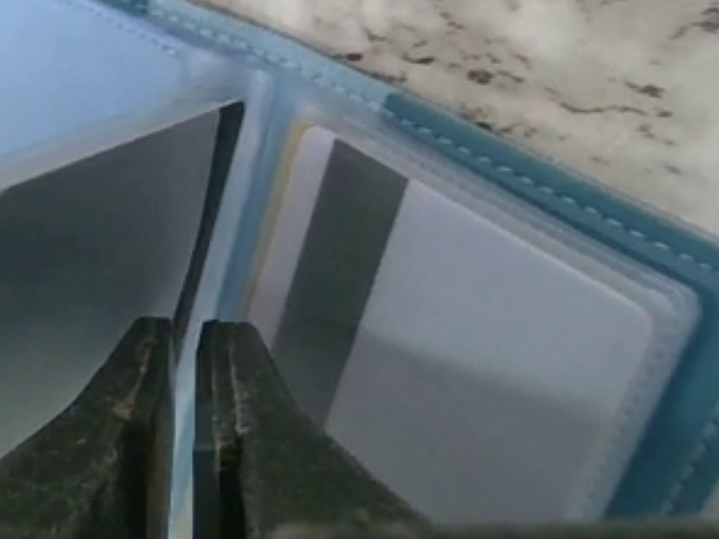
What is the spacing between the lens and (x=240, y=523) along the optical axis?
81 millimetres

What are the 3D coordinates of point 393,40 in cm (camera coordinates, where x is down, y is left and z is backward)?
(-3.1, -0.4, -14.4)

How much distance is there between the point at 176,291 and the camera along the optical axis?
0.160m

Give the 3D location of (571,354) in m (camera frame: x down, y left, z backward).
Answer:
(0.010, -0.026, -0.136)

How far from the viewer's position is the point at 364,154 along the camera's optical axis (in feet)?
0.478

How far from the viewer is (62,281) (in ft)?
0.433

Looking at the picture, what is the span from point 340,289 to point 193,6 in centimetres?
4.8

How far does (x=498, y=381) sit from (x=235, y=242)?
0.152 feet

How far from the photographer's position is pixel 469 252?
0.140m

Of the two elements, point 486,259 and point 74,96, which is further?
point 74,96

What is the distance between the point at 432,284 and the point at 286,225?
0.083ft

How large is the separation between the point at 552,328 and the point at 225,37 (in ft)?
0.206

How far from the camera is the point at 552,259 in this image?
13.4cm

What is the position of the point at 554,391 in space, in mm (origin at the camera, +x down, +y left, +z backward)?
(15, -24, -138)

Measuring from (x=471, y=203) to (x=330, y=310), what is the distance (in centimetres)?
2.8

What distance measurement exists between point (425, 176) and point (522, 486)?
4.3 cm

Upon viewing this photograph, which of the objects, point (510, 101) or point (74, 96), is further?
point (74, 96)

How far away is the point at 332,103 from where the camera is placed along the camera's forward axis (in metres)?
0.149

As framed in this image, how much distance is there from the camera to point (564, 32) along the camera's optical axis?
5.16 inches

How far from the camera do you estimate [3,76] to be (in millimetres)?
181
